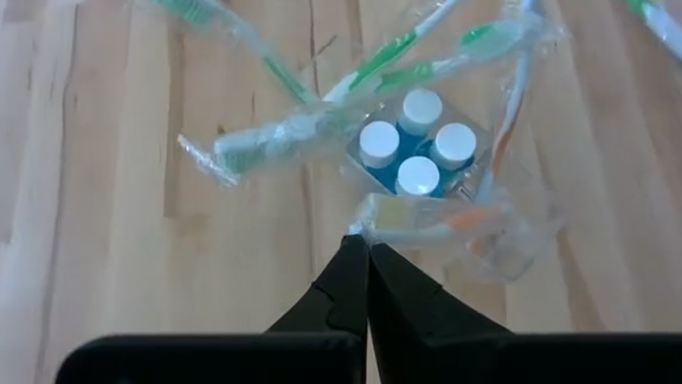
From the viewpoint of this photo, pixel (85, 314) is 29.1cm away.
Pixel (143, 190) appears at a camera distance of 31.4cm.
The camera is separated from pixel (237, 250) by 29.9cm.
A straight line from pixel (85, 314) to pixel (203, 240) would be 10.6cm long.
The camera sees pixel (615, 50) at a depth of 32.7cm.
